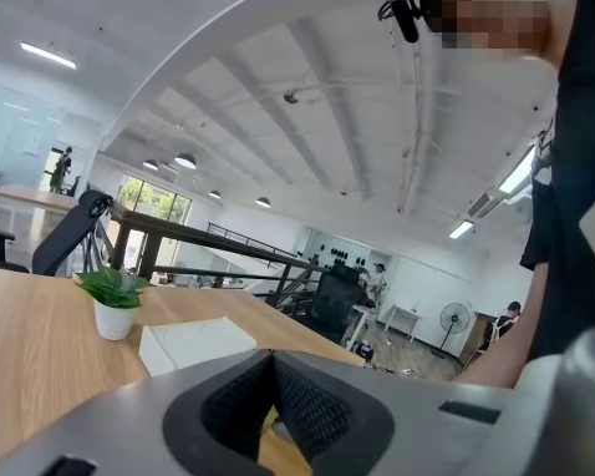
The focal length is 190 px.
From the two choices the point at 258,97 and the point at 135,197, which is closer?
the point at 258,97

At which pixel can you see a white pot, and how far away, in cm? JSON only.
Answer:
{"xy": [116, 322], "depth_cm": 27.5}

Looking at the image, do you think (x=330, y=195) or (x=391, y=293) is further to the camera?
(x=330, y=195)

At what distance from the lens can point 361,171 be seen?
4591 millimetres

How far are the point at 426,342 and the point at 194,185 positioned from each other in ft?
29.326

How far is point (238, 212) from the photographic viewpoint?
6173 mm

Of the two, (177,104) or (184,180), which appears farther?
(184,180)

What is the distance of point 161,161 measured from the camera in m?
5.249

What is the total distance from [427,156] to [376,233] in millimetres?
2769

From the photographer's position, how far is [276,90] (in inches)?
117.94

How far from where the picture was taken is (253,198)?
6.309 metres

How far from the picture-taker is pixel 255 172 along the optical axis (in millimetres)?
6040

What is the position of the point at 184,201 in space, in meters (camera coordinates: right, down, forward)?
(-3.823, -1.350, 5.776)

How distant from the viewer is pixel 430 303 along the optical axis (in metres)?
4.741

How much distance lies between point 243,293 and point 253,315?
278mm

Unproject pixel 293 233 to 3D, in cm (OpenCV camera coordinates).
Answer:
(-13.4, -14.1, 596.2)

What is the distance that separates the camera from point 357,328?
235.1 cm

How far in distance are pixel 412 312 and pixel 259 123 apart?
6271 mm
